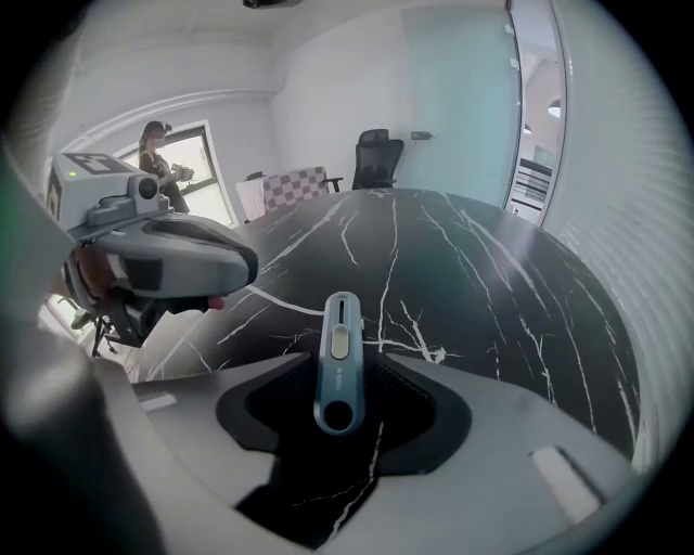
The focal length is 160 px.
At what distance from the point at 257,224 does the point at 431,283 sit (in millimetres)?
403

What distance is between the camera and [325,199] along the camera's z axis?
0.485 meters

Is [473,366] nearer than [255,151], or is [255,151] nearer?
[473,366]

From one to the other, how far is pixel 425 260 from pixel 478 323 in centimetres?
10.0

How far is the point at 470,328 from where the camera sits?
0.373 ft

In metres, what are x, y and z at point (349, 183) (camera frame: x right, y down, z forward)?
(0.033, -1.138, 1.915)

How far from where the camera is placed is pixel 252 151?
210.2 cm

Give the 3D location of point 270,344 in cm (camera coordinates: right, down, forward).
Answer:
(-6.7, 6.2, 12.9)

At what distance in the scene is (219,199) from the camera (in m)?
2.302

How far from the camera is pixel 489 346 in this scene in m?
0.098

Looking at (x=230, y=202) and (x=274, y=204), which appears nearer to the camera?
(x=274, y=204)

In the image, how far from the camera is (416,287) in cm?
16.0

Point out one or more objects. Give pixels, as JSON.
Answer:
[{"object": "person", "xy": [154, 156]}, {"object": "knife", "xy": [342, 320]}]

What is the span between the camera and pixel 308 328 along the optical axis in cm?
13.3

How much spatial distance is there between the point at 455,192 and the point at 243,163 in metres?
3.010

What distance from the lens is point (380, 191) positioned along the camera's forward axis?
0.519 metres

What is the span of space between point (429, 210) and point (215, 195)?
331.8 cm

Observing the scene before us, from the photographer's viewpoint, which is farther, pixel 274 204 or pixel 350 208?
pixel 274 204
